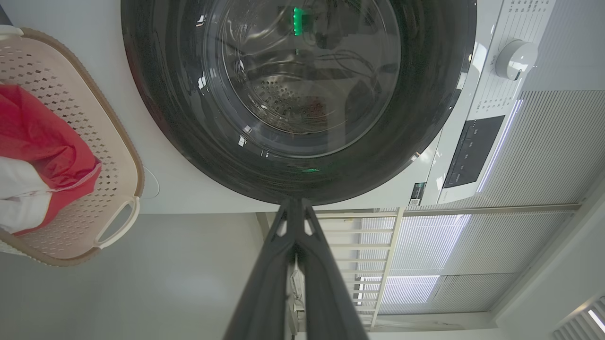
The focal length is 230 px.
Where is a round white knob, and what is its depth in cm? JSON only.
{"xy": [517, 57], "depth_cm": 33.5}
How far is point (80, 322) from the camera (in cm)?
45.4
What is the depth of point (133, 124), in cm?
42.1
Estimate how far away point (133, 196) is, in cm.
39.9
